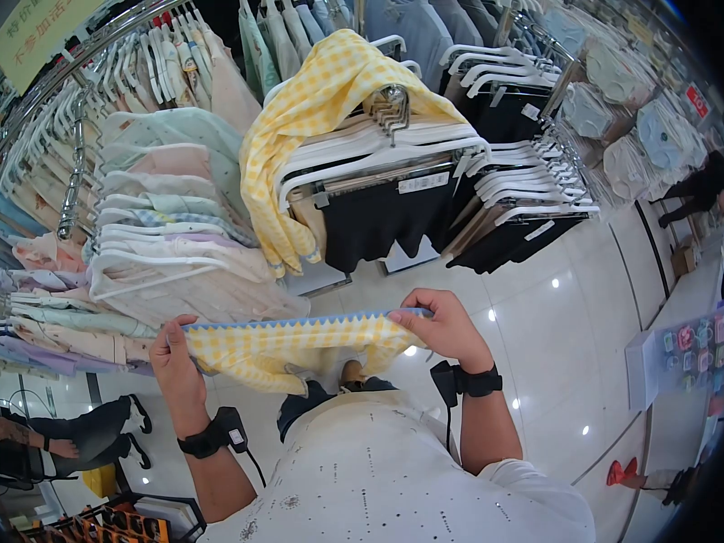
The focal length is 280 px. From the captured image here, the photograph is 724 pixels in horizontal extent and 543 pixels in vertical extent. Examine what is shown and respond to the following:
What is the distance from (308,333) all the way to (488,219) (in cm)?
50.0

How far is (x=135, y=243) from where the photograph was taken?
0.347 m

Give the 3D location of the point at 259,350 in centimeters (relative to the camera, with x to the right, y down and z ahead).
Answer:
(-13.5, 10.8, 34.7)

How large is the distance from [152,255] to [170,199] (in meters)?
0.122

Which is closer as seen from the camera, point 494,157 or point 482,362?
point 482,362

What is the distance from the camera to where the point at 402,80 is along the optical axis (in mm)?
293

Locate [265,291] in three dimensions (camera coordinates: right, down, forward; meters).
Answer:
(-0.257, 0.056, 0.713)

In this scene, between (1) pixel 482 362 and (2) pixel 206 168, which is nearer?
(1) pixel 482 362

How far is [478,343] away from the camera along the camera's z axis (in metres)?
0.340

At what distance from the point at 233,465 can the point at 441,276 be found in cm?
129.6

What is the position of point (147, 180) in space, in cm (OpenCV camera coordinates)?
(-42.3, -18.1, 41.3)

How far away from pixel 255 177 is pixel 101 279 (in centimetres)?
37.9

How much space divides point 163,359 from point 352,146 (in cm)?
38.1

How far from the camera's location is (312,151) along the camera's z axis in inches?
14.40

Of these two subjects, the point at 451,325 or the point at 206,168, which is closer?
the point at 451,325

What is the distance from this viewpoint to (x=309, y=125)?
349 mm

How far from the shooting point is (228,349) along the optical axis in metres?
0.319

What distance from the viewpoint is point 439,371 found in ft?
1.198

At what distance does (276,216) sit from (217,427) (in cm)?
32.6

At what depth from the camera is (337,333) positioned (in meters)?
0.364

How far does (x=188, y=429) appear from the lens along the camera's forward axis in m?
0.262
